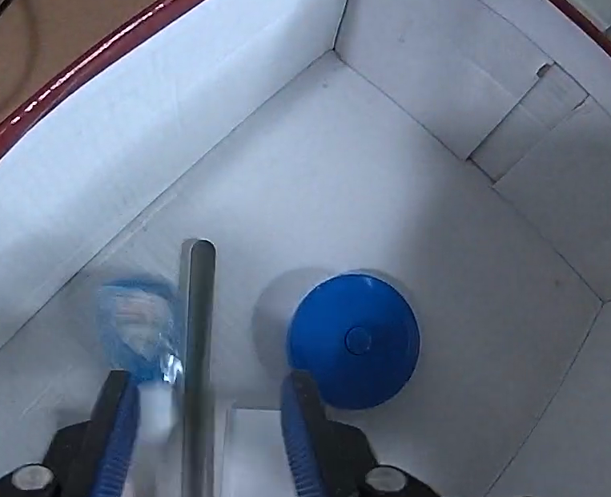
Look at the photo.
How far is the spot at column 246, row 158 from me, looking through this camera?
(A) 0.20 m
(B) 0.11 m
(A) 0.20 m
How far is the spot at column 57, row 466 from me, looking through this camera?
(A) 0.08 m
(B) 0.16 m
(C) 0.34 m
(A) 0.08 m
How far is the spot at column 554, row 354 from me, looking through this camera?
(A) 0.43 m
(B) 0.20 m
(B) 0.20 m
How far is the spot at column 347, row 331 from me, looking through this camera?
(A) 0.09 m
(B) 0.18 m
(B) 0.18 m
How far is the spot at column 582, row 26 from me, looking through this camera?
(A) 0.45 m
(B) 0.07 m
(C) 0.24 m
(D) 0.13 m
(D) 0.13 m
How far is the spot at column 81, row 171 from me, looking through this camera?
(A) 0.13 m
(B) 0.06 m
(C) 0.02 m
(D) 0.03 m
(A) 0.13 m
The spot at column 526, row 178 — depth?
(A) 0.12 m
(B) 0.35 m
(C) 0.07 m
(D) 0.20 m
(D) 0.20 m
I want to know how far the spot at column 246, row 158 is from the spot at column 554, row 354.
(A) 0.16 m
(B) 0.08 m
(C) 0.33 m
(A) 0.16 m
